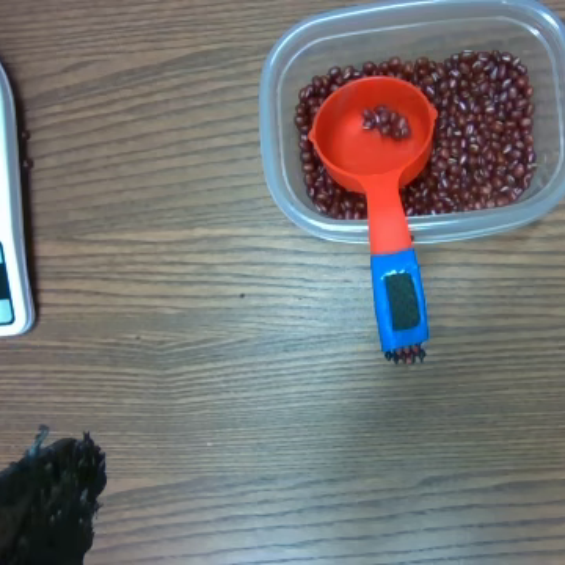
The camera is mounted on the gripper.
**Please give the three-axis offset from the jaws to the red scoop. In cm, please. Digits only. Positive means right and down and forward.**
0.2, -1.8, 22.8

